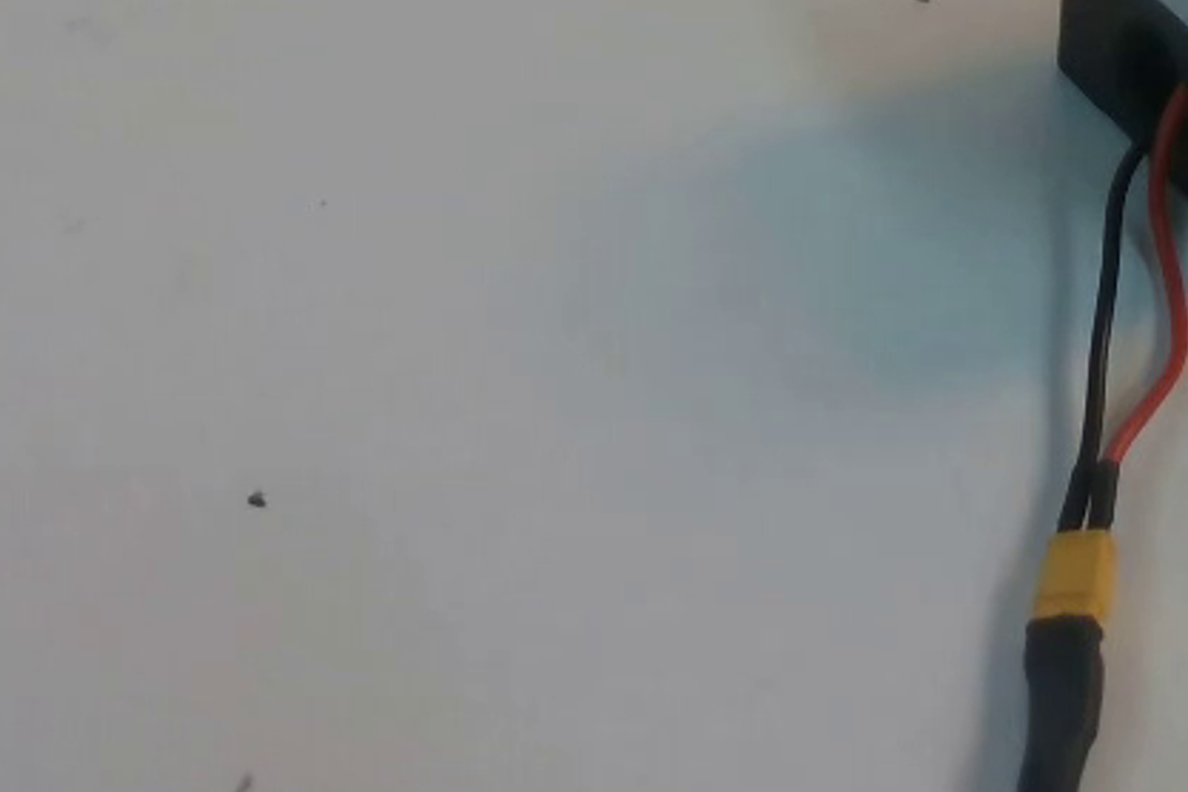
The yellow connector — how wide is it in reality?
The width across the yellow connector works out to 0.01 m.
